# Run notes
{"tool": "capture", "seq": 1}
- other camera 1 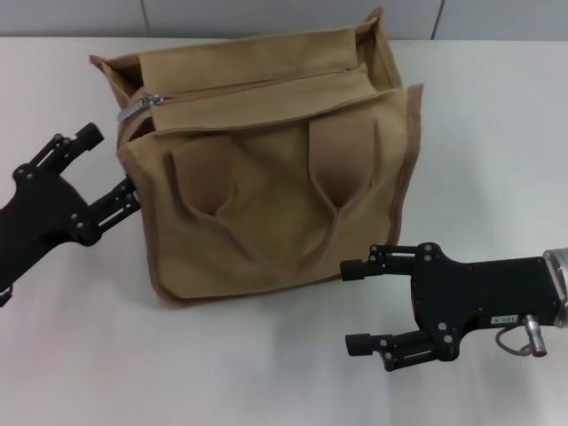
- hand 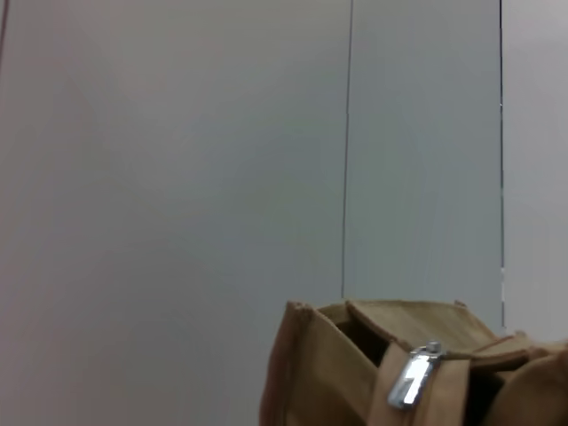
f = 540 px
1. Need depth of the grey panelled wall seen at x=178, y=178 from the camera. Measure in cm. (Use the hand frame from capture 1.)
48.6 centimeters from the camera.
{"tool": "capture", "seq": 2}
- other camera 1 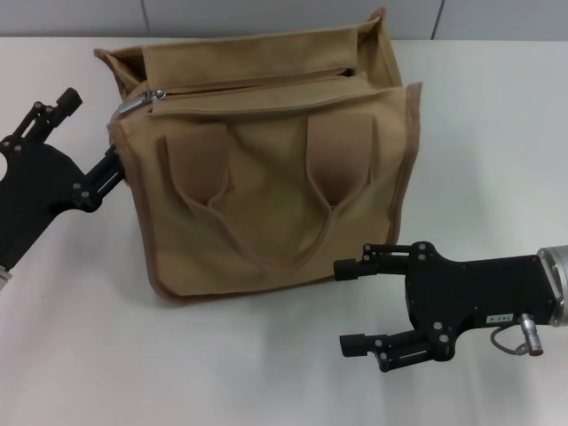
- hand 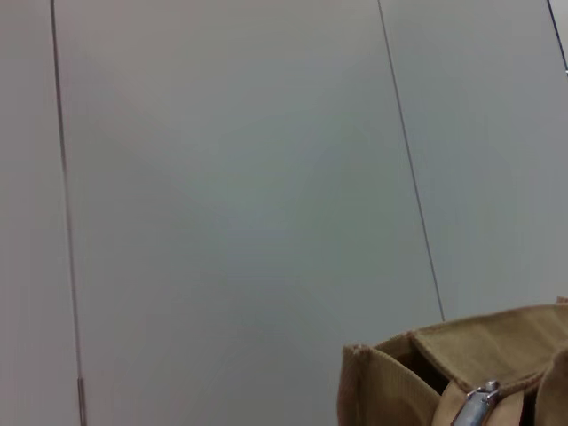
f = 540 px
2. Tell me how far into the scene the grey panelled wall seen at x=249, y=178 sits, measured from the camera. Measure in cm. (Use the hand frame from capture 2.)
I'd estimate 51.2 centimeters.
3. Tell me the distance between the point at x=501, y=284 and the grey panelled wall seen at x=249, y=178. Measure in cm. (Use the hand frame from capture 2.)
Estimated: 33.2 centimeters.
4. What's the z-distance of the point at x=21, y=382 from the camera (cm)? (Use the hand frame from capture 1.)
Approximately 38.6 centimeters.
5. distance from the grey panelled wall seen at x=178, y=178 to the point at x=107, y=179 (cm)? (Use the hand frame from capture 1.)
Straight line: 6.5 centimeters.
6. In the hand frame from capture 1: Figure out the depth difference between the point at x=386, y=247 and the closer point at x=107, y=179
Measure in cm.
The point at x=386, y=247 sits 22.3 centimeters further back.
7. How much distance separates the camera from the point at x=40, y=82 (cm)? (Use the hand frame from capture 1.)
Depth: 42.0 centimeters.
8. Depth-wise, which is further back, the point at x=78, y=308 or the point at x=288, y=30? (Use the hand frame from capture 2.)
The more distant is the point at x=288, y=30.
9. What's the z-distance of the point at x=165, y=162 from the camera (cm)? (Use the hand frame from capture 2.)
47.7 centimeters or so.
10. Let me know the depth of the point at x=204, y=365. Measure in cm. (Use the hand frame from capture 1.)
That's 48.2 centimeters.
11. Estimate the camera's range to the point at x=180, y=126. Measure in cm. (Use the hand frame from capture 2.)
Somewhere near 49.2 centimeters.
